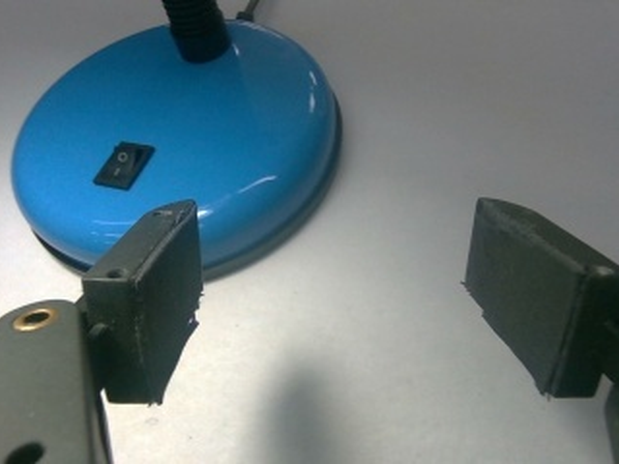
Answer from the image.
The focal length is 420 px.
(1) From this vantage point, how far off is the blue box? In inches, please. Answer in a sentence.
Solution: I don't see a blue box.
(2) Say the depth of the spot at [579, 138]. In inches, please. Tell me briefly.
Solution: 6.8 inches.
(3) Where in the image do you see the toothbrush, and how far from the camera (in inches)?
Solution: This image doesn't seem to have a toothbrush in it.
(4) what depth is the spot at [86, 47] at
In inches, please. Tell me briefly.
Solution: About 9.7 inches.
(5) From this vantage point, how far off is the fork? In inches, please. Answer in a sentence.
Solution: I can't see the fork here.
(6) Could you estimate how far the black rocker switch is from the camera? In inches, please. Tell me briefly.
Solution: Roughly 6.1 inches from the viewpoint.
